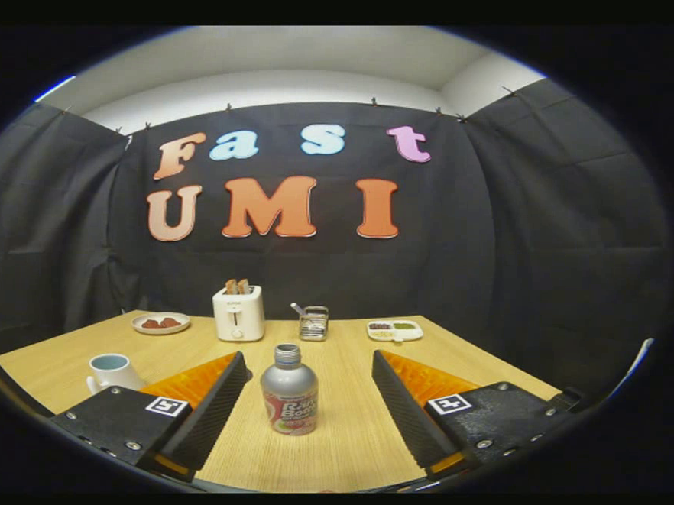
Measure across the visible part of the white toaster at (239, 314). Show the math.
Actual size ≈ 15.5 cm
Opposite edges: (213, 317), (263, 312)
Size in pixels = √((263 − 213)² + (317 − 312)²) = 50 px
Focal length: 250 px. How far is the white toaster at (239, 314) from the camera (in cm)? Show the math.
Depth = focal length × actual size / size in pixels = 250 × 15.5 / 50 = 77.5 cm
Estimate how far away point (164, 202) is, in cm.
99.0
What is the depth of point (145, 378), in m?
0.403
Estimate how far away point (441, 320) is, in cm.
92.4
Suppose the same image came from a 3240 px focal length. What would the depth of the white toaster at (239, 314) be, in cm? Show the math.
Depth = focal length × actual size / size in pixels = 3240 × 15.5 / 50 = 1004.4 cm
